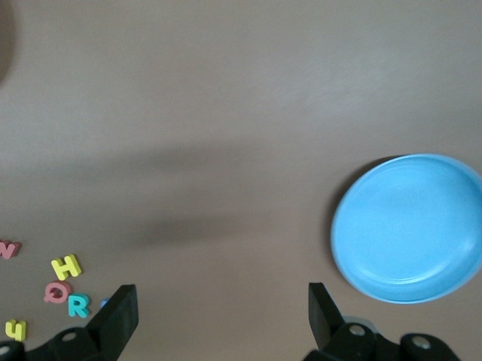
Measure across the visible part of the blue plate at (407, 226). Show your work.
True size ≈ 19.4 cm
Opposite edges: (406, 156), (406, 303)
Size in pixels = 303 − 156 = 147 px
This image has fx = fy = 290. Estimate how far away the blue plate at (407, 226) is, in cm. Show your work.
Distance from the camera = focal length × true size / size in pixels = 290 × 19.4 / 147 = 38.3 cm
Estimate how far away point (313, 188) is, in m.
0.378
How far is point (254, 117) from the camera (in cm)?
36.3
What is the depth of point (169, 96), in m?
0.361
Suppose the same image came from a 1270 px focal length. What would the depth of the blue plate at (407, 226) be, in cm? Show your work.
Distance from the camera = focal length × true size / size in pixels = 1270 × 19.4 / 147 = 167.6 cm
